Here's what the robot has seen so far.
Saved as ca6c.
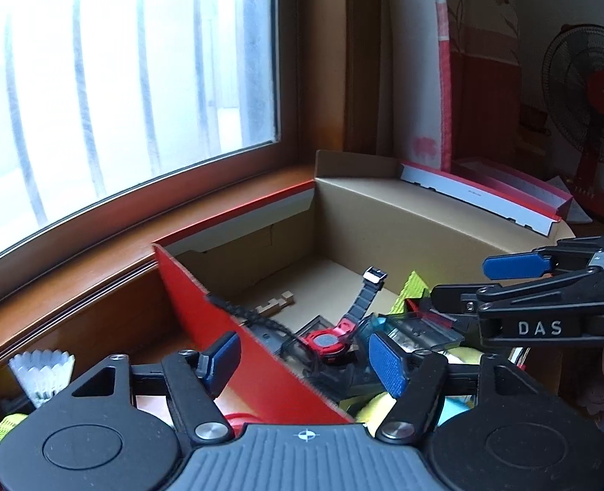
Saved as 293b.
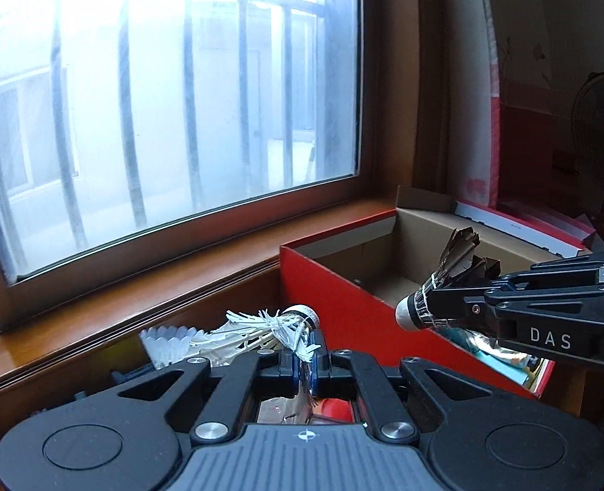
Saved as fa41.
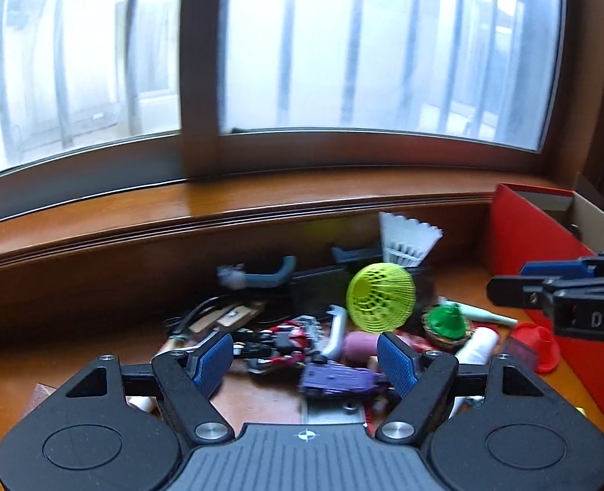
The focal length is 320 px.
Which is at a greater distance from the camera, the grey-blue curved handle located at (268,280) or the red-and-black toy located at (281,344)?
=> The grey-blue curved handle.
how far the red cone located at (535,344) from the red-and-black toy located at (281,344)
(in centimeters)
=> Roughly 26.5 cm.
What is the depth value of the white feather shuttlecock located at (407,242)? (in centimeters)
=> Roughly 29.3 cm.
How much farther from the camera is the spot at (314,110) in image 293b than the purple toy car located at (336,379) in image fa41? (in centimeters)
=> 47.7 cm.
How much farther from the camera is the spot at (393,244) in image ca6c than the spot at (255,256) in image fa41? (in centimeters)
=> 8.7 cm.
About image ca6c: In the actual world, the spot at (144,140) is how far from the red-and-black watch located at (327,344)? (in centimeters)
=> Roughly 45.9 cm.
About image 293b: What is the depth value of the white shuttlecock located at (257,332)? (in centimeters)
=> Roughly 13.0 cm.
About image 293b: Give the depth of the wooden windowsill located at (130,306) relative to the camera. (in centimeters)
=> Roughly 31.1 cm.
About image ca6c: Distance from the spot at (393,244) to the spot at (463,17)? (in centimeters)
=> Roughly 56.1 cm.
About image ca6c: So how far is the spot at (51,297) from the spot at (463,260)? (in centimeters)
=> Roughly 44.6 cm.
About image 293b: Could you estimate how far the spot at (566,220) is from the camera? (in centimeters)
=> Roughly 61.5 cm.
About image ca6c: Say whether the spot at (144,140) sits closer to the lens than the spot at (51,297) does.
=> No.
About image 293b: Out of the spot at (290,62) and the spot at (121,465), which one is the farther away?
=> The spot at (290,62).
